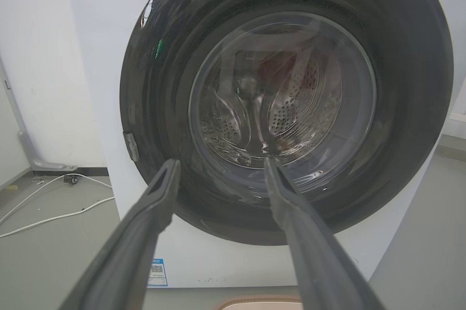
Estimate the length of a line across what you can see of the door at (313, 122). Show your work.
True size ~ 48.0 cm
Edge pixels: (122, 122), (443, 122)
Size in pixels = 443 - 122 = 321 px
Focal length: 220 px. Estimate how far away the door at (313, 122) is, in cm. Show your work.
Depth = focal length * true size / size in pixels = 220 * 48.0 / 321 = 32.9 cm
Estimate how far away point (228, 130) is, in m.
0.400
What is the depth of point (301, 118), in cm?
40.6
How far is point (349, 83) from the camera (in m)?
0.358
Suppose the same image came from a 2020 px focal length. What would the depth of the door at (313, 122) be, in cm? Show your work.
Depth = focal length * true size / size in pixels = 2020 * 48.0 / 321 = 302.1 cm
